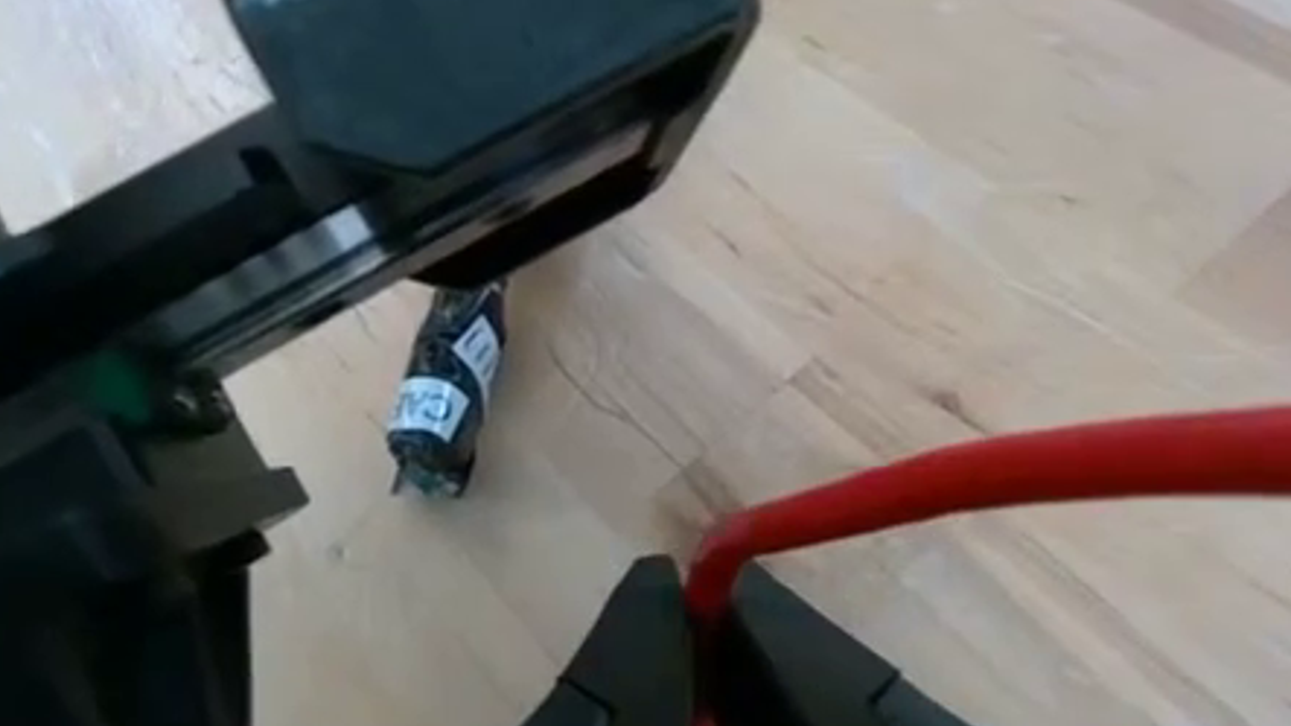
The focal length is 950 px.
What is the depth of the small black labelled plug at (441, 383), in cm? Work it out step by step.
Real size ~ 1.4 cm
Edges: (403, 373), (488, 395)
Apparent size = sqrt((488 - 403)**2 + (395 - 373)**2) = 88 px
Depth = focal length * real size / apparent size = 950 * 1.4 / 88 = 15.1 cm
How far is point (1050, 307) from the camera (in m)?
0.148
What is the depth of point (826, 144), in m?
0.173
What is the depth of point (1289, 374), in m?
0.134
